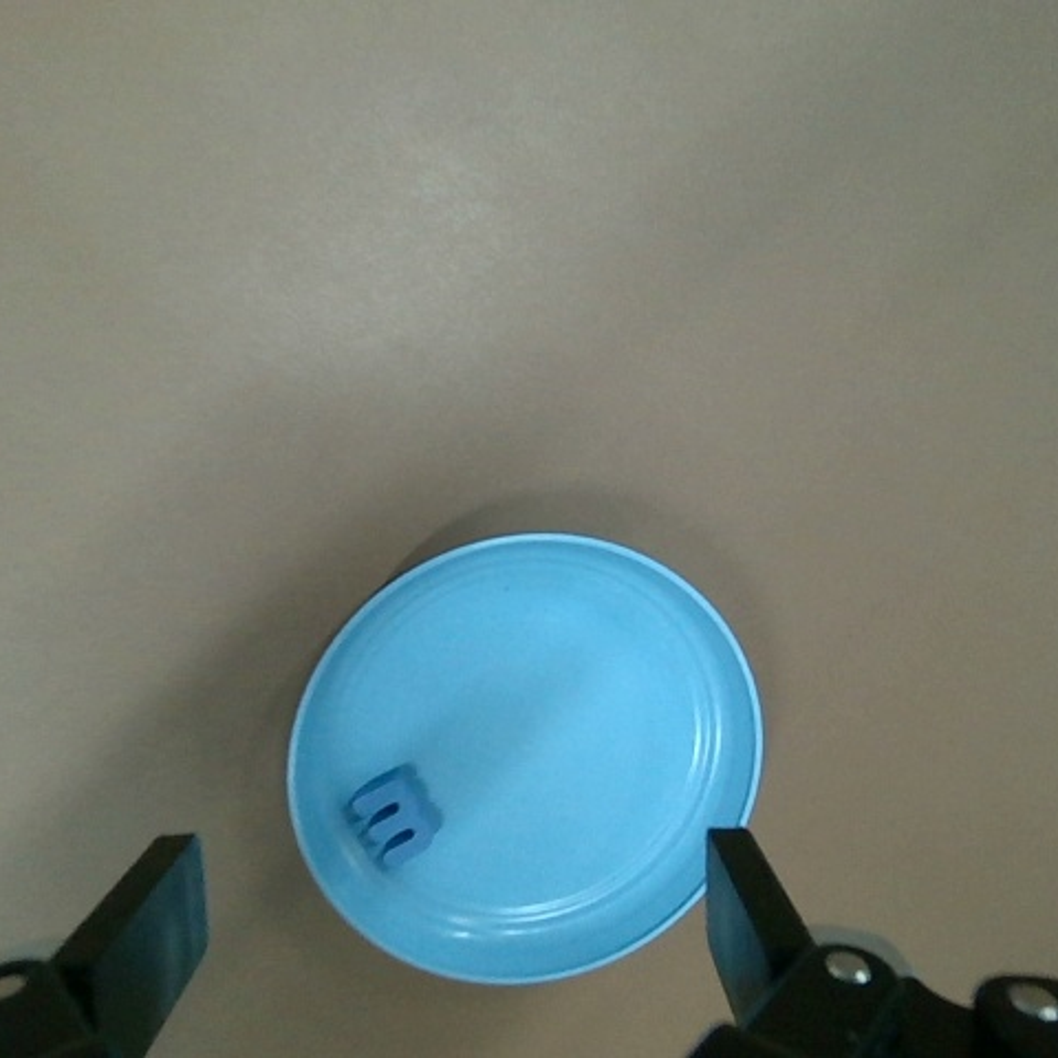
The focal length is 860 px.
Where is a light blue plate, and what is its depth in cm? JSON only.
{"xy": [560, 688], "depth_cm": 36.7}
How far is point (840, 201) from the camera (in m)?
0.35
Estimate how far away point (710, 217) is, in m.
0.34
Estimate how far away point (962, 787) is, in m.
0.41
